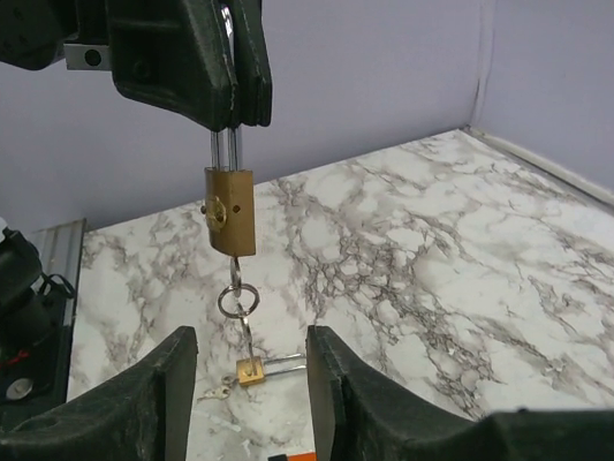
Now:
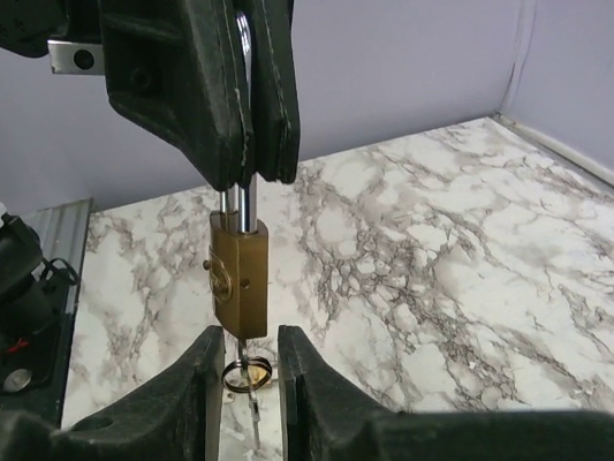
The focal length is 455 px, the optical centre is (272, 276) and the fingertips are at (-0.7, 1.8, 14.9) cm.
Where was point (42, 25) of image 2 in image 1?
[43, 40]
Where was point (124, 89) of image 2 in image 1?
[128, 80]
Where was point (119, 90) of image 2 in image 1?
[124, 80]
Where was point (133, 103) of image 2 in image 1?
[136, 87]
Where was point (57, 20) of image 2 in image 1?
[56, 34]
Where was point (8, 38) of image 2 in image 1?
[13, 54]
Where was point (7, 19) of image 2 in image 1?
[12, 36]
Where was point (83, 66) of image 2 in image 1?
[92, 63]
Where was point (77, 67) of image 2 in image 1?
[87, 64]
